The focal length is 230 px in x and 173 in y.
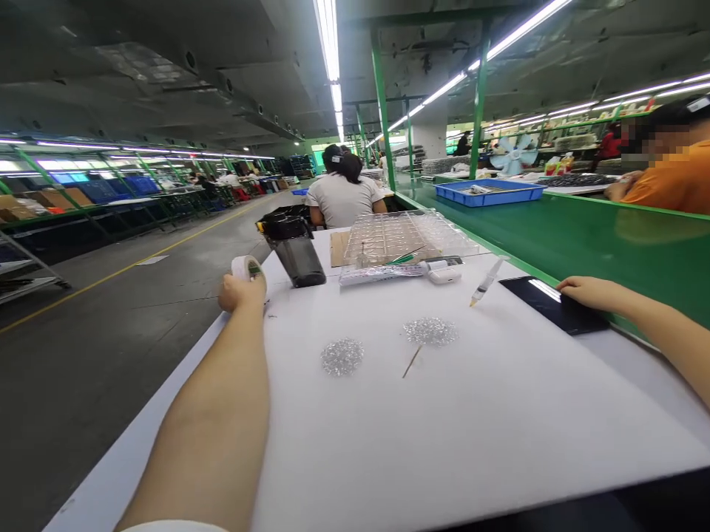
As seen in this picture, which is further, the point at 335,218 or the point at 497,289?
the point at 335,218

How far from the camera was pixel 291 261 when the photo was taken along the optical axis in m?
0.49

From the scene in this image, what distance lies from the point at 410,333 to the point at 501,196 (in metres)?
1.05

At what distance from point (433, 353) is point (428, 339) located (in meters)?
0.02

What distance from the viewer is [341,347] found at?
0.30 meters

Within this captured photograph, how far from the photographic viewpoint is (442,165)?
2.60 m

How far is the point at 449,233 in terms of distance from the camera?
653 millimetres

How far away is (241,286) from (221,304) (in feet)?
0.16

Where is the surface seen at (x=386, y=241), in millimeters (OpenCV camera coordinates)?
(92, -91, 653)

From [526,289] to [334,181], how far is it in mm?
1271

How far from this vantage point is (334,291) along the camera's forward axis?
18.32 inches

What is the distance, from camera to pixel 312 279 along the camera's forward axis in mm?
529

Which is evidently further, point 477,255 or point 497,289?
point 477,255

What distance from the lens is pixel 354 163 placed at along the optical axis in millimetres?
1301

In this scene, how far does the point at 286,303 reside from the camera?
449 millimetres

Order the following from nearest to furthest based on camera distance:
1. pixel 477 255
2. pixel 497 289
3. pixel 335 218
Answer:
1. pixel 497 289
2. pixel 477 255
3. pixel 335 218

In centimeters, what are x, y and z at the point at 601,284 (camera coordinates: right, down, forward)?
(33.6, 3.3, 27.8)

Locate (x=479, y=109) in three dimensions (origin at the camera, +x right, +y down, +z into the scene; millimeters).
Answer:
(781, -1311, 1390)

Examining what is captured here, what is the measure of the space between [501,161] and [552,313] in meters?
2.03

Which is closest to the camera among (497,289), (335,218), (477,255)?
(497,289)

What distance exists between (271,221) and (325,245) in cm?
33.2

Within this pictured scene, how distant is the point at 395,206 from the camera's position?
5.981 feet
